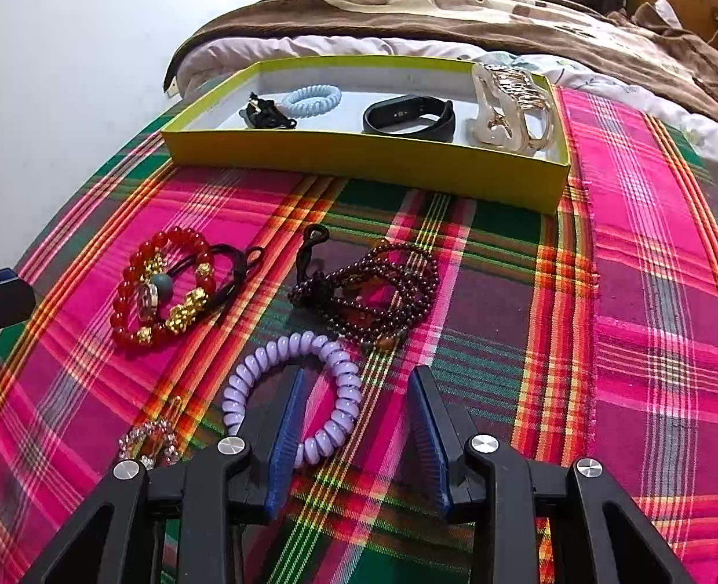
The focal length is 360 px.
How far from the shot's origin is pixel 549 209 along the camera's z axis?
17.1 cm

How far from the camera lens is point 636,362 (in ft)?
0.390

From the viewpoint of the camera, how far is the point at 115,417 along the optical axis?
0.417 feet

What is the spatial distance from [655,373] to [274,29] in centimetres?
84.3

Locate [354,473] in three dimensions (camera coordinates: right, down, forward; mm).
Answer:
(-1, 62, 111)

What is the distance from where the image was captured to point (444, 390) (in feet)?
0.414

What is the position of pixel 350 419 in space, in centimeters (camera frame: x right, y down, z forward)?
(-0.3, 4.4, 11.8)

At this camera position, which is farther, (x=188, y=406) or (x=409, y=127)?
(x=409, y=127)

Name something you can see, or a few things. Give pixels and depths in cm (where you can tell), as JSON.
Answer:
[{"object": "yellow-green tray", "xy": [357, 160], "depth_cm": 19.2}, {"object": "purple coil hair tie", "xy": [347, 394]}, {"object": "black clip", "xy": [267, 116], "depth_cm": 24.9}, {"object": "small clear bead bracelet", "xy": [151, 441]}, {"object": "black band", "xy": [409, 116]}, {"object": "light blue coil tie", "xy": [312, 99]}]

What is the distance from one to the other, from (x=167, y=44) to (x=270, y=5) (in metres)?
0.832

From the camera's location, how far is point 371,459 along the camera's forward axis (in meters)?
0.113

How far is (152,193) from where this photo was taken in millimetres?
230

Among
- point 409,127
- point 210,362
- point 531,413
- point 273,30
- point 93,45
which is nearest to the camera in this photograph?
point 531,413

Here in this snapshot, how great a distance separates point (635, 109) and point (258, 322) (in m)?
0.423

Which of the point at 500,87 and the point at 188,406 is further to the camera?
the point at 500,87

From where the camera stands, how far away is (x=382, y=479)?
10.9cm

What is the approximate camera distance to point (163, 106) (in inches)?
49.00

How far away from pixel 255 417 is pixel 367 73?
303 mm
